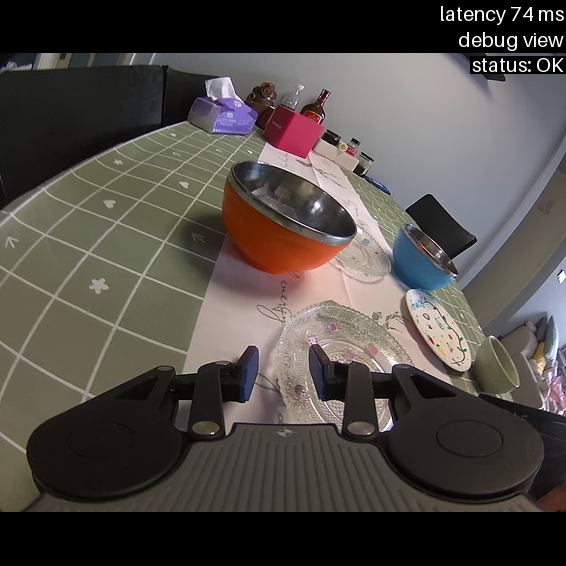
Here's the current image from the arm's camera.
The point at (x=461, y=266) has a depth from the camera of 141.1 cm.
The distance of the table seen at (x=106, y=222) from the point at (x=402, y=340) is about 33.1 cm.
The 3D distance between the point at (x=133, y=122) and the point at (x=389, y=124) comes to 102.3 cm.
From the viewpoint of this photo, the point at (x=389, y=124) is 93.2 cm away.
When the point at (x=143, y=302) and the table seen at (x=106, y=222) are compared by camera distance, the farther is the table seen at (x=106, y=222).
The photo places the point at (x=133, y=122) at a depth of 36.5 cm.
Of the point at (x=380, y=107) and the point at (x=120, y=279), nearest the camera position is the point at (x=120, y=279).
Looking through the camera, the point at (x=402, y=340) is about 28.2 cm away.
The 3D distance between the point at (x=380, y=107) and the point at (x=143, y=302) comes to 118.6 cm.
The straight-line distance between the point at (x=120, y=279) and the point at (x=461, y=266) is 177.0 cm.
